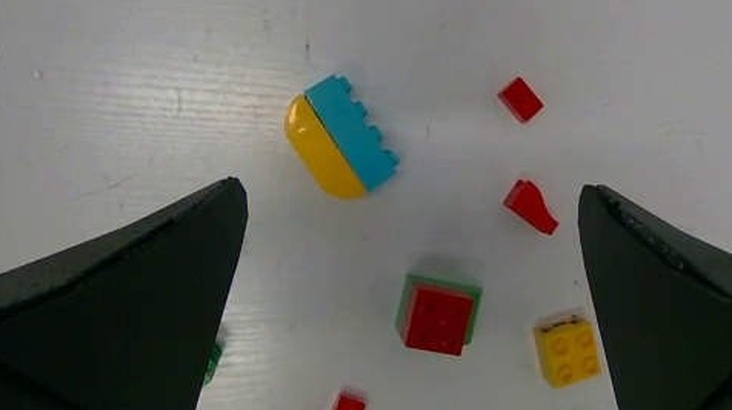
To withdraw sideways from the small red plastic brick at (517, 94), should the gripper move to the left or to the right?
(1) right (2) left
(2)
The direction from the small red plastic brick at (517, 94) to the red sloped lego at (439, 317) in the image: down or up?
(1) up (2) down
(2)
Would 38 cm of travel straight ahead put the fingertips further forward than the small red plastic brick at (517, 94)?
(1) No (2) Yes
(2)
